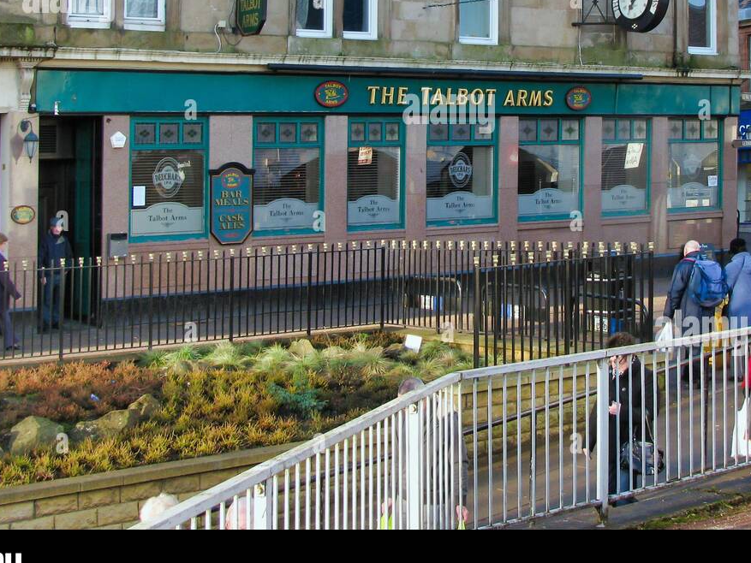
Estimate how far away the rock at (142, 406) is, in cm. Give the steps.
Endpoints: (129, 410), (151, 394)
Actual size ≈ 25.1 cm
Size in the image = √((151 − 129)² + (410 − 394)²) = 27 px
Focal length ≈ 1090 px
Distance from the camera = focal length × actual size ÷ size in the image = 1090 × 25.1 ÷ 27 = 1013.3 cm
